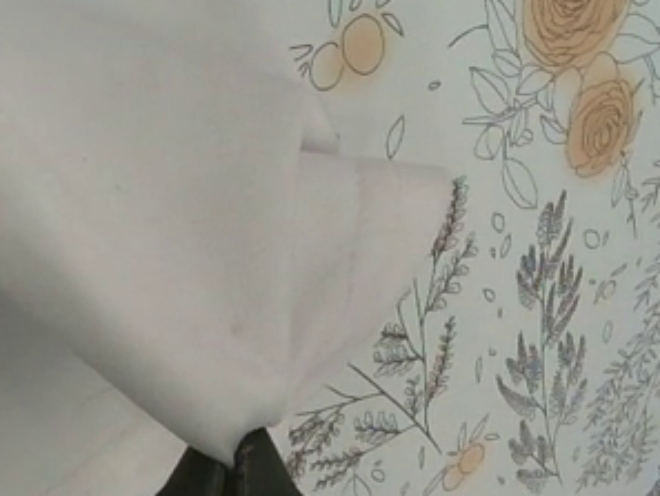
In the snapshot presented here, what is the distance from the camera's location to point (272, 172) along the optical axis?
176 millimetres

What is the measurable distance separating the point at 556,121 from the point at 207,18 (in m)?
0.109

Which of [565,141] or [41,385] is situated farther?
[565,141]

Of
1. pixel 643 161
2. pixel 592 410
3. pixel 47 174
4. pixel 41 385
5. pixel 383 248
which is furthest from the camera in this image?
pixel 592 410

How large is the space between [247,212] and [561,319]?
135mm

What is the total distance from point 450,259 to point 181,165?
9.4 cm

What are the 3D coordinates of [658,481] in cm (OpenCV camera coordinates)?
(12.9, 9.2, 35.1)

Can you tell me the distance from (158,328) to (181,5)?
60mm

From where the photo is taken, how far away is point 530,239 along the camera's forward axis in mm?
248

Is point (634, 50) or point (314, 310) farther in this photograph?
point (634, 50)

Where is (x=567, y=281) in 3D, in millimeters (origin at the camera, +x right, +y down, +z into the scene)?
(70, 10, 266)

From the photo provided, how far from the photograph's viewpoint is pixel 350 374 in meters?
0.225

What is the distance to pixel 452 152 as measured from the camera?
0.218 meters

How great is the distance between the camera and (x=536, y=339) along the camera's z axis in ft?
0.878

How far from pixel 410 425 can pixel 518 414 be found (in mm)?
47

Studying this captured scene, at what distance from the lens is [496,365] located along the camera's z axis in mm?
261

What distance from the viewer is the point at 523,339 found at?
0.863ft

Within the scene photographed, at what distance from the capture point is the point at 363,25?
0.189 m

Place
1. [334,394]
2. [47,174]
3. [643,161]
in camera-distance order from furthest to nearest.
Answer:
[643,161], [334,394], [47,174]

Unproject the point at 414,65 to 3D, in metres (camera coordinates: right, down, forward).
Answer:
(0.018, -0.040, 0.202)

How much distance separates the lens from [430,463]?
0.852 feet

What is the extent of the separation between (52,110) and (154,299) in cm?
3.6

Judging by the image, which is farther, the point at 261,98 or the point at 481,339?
the point at 481,339
